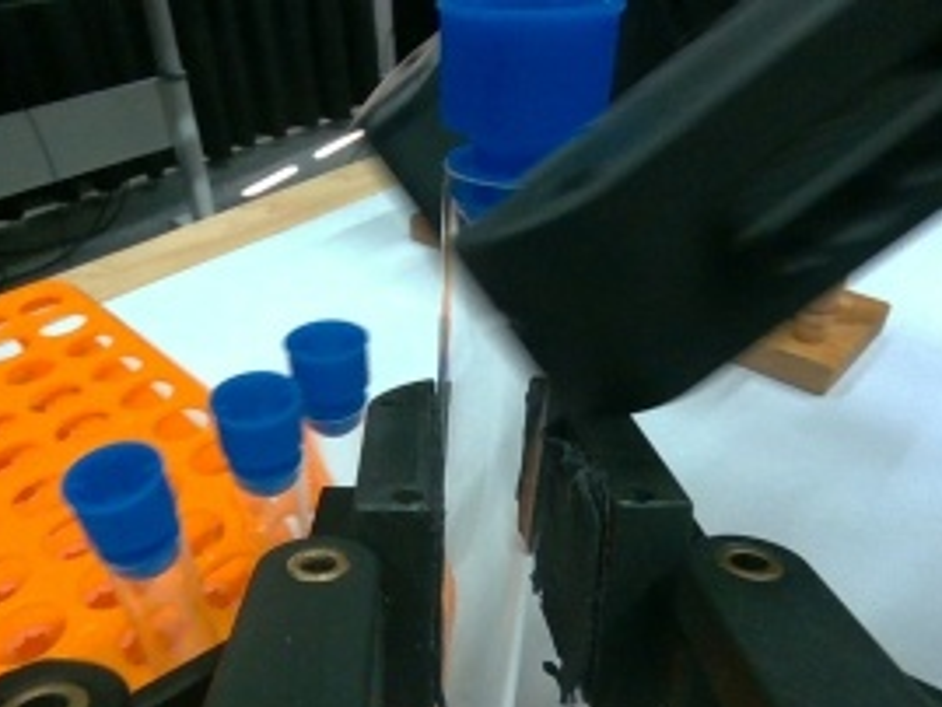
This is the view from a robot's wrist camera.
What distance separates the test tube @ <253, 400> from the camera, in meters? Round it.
0.14 meters or so.
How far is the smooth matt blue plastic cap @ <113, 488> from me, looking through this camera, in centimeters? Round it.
Approximately 12 centimeters.
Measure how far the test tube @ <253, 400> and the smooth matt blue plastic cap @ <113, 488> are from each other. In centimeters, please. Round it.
The distance is about 3 centimeters.
